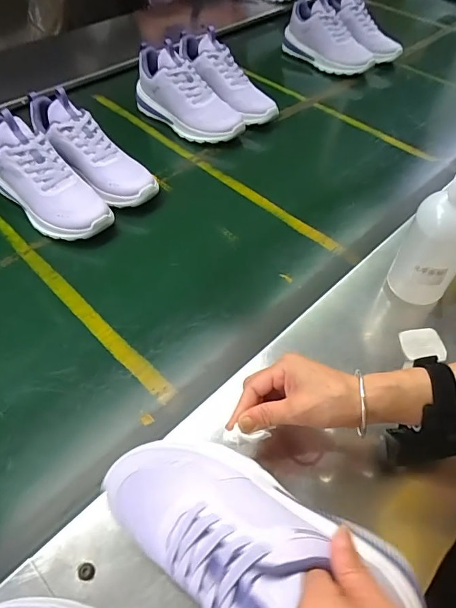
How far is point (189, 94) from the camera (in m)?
0.74
